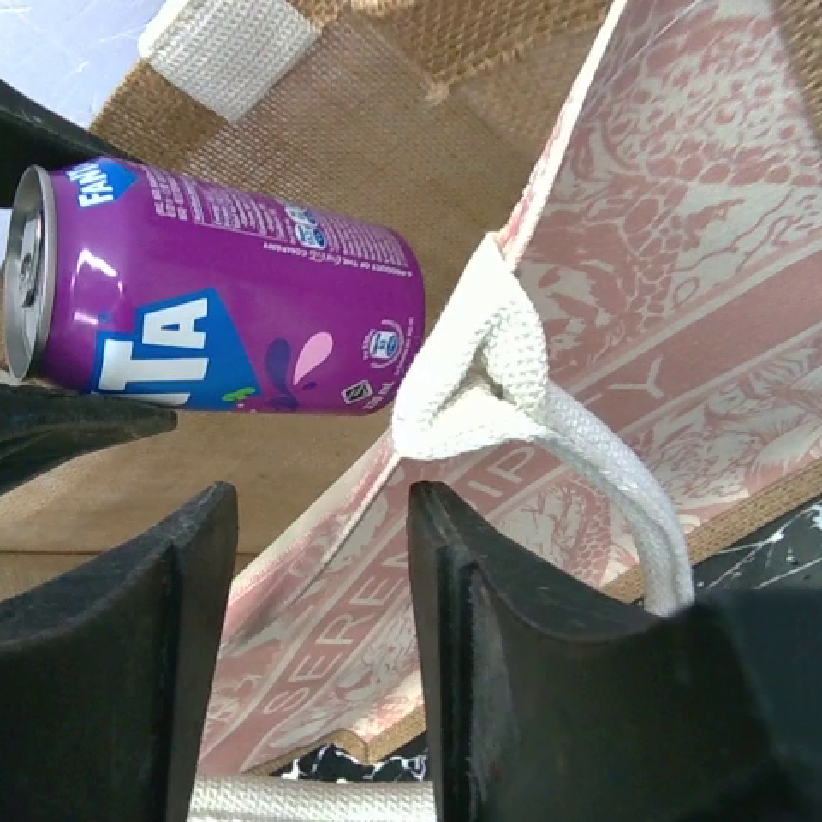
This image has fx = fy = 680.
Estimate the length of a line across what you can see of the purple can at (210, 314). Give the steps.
Actual size ≈ 5.8 cm
Opposite edges: (195, 407), (231, 189)
Size in pixels = √((231 − 195)² + (407 − 189)²) = 221 px
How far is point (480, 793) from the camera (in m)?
0.09
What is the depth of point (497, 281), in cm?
11.6
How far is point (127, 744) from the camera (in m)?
0.07
